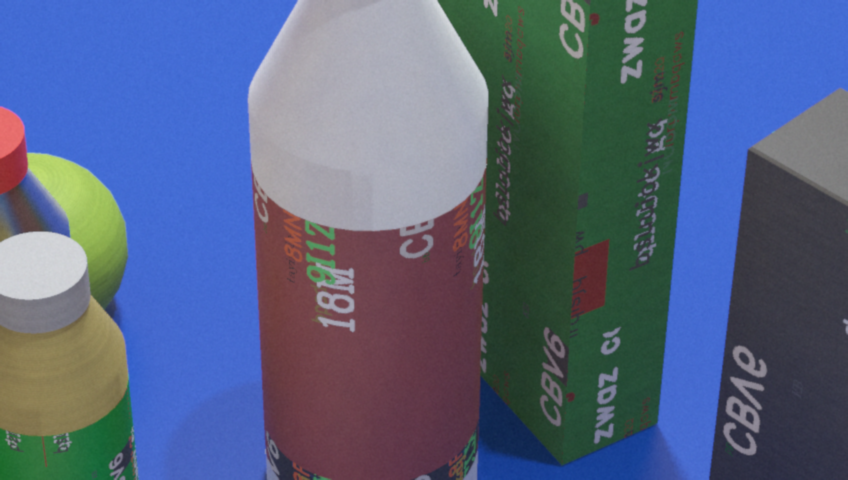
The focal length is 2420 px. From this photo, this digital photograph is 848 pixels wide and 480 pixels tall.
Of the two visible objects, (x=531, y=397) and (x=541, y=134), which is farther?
(x=531, y=397)

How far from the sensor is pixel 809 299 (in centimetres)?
65.9

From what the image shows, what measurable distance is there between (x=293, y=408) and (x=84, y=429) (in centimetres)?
6.6

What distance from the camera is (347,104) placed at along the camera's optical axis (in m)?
0.665

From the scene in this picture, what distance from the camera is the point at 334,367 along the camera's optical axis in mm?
719

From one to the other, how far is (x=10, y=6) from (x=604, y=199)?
35.9 centimetres

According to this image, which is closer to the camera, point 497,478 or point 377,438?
point 377,438

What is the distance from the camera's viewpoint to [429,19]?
0.669 meters

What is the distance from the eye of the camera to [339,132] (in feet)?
2.189

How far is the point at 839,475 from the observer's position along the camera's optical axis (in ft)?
2.244

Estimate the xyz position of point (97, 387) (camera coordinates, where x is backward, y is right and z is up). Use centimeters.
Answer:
(-70.9, -9.6, -4.3)

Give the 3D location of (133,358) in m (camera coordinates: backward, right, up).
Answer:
(-0.835, -0.100, -0.041)

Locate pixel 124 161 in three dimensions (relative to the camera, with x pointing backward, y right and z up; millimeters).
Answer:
(-919, -114, 30)

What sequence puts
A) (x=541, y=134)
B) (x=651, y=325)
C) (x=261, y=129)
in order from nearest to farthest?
1. (x=261, y=129)
2. (x=541, y=134)
3. (x=651, y=325)

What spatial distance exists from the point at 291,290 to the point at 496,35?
0.101m

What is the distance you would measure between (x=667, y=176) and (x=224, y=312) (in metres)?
0.189

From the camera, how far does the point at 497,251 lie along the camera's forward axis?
784 mm

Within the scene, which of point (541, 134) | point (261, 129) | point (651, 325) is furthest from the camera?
point (651, 325)

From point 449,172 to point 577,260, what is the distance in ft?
0.246

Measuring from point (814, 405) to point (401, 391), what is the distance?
12.5 cm

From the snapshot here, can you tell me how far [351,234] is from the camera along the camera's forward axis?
2.245ft

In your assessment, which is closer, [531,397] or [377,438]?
[377,438]

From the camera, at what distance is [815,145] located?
2.130 ft
